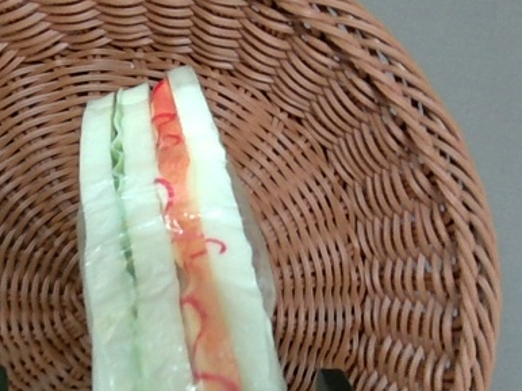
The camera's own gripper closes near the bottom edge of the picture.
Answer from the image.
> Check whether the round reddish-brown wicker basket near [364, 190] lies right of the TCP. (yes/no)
Yes.
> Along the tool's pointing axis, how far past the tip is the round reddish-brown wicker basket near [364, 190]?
7.4 centimetres.
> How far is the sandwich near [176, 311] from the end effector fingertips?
3.4 centimetres.
